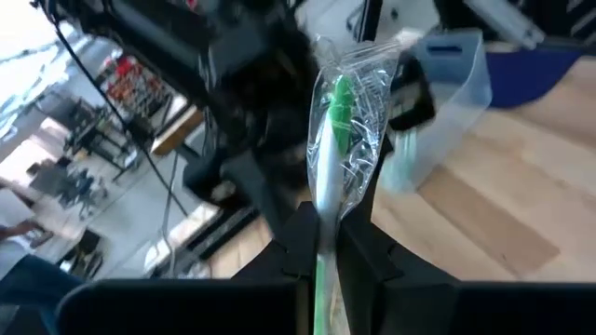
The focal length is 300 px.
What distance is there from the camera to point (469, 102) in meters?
0.346

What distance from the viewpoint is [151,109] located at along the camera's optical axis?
466.9 cm

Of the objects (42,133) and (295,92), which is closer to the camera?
(295,92)

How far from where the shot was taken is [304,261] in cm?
6.6

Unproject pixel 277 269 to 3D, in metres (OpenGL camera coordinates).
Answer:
(-0.005, -0.020, -0.062)

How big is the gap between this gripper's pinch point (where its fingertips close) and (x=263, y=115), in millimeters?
125

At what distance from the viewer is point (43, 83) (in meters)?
4.137

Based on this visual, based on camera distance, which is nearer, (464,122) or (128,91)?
(464,122)

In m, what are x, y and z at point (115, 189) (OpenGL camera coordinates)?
(-3.174, -0.330, -5.160)

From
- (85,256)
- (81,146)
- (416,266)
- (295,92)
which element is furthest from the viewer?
(81,146)

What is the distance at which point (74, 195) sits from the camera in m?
4.642

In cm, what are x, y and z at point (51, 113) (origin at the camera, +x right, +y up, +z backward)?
(-357.5, 81.0, -429.0)

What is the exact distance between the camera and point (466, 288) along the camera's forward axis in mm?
39

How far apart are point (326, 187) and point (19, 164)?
5.721 meters

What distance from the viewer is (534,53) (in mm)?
371

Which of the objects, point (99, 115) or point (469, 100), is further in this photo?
point (99, 115)

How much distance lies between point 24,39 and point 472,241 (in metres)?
5.478

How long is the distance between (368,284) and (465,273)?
24.5cm

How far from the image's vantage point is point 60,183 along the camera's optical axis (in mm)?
4536

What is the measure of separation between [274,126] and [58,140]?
551.7 cm

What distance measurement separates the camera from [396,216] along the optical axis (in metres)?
0.351

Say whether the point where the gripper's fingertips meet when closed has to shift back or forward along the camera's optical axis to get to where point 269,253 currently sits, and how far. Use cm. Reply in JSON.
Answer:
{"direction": "back", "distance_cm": 4.1}

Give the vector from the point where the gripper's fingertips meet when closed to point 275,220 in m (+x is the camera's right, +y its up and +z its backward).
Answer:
(-0.025, -0.011, -0.071)

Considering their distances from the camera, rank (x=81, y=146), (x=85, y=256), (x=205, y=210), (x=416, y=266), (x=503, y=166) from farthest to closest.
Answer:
1. (x=81, y=146)
2. (x=85, y=256)
3. (x=205, y=210)
4. (x=503, y=166)
5. (x=416, y=266)

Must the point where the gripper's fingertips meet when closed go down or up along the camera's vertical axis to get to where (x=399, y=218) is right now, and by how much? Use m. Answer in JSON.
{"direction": "down", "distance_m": 0.036}

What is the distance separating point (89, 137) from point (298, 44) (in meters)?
5.508

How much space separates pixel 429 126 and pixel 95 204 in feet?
19.300
